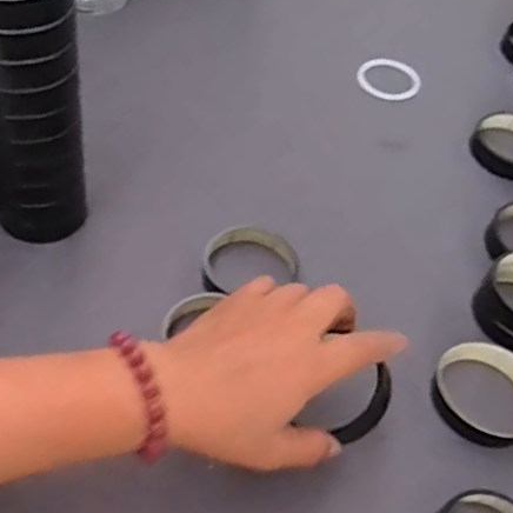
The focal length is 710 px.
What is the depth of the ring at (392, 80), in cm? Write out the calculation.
Edges: (356, 74), (421, 87)
True span ≈ 6.3 cm
Apparent span = √((421 - 356)² + (87 - 74)²) = 66 px
Depth = focal length · true span / apparent span = 710 · 6.3 / 66 = 67.8 cm
